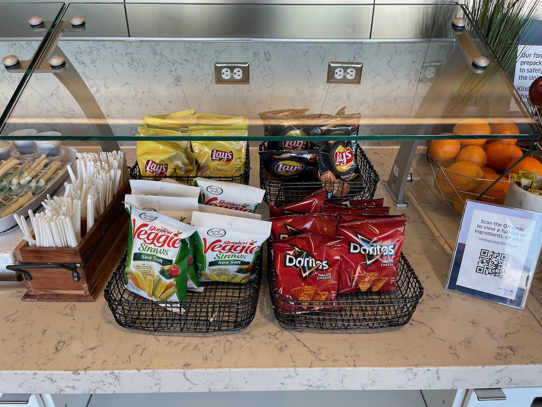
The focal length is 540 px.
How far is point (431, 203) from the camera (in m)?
1.413
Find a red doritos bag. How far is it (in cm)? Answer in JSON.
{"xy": [370, 254], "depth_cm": 107.8}
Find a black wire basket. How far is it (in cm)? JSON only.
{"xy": [197, 306], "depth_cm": 105.3}
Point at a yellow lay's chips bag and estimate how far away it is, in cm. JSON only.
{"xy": [180, 147], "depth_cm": 124.7}
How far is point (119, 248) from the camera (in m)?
1.242
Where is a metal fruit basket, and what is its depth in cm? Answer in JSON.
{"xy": [461, 195], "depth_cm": 125.9}
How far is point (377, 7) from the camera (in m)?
1.625
